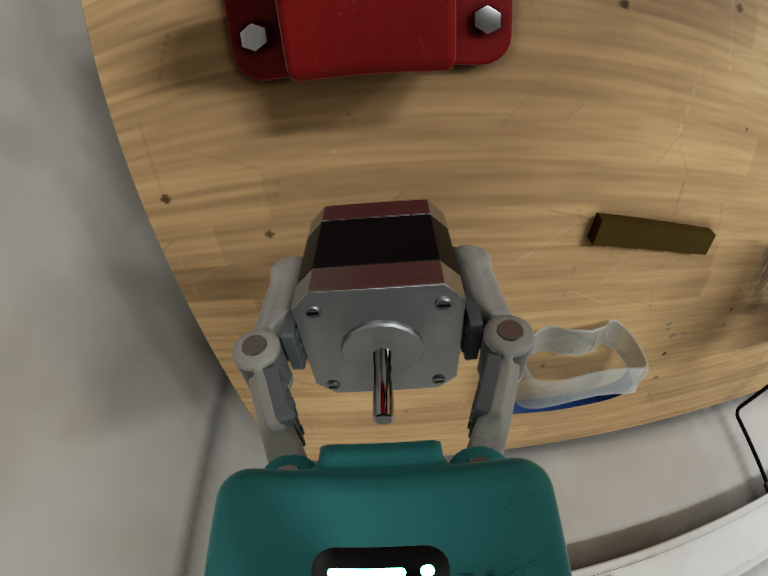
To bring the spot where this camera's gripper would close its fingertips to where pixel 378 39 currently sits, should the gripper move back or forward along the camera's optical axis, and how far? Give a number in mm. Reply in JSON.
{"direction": "forward", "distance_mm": 30}

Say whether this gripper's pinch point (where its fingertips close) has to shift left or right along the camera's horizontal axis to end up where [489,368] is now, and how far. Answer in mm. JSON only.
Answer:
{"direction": "right", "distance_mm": 25}

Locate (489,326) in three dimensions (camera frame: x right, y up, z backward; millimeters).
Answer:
(26, -9, -94)

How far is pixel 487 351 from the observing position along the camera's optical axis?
9.3 centimetres

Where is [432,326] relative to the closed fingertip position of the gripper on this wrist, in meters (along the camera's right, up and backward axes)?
(0.013, -0.010, 0.022)

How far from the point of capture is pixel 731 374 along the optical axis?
49.2 cm

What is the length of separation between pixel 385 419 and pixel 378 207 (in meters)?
0.062

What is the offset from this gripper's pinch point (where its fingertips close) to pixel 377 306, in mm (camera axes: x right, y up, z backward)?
(-1, -5, 27)

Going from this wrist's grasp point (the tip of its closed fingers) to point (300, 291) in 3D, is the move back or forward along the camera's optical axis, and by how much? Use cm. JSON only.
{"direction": "back", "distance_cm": 2.6}

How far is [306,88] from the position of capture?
22.8 cm

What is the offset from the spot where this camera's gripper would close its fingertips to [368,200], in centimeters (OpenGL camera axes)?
(-1.1, 6.4, -16.5)

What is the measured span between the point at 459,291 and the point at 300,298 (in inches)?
1.48

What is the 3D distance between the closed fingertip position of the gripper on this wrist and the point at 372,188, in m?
0.175

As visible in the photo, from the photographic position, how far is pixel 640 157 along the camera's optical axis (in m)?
0.256

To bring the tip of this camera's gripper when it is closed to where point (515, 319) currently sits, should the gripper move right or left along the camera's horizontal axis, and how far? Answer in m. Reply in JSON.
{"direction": "right", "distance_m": 0.034}

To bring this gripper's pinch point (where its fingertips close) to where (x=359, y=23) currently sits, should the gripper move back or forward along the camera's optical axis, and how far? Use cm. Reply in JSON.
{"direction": "forward", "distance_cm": 2.4}

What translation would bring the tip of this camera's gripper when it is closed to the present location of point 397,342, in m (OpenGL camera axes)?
(0.004, -0.014, 0.021)

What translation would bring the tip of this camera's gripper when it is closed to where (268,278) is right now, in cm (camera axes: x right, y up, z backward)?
(-10.0, 0.8, -21.3)

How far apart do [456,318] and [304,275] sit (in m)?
0.040

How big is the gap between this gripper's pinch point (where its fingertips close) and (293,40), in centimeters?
12.0
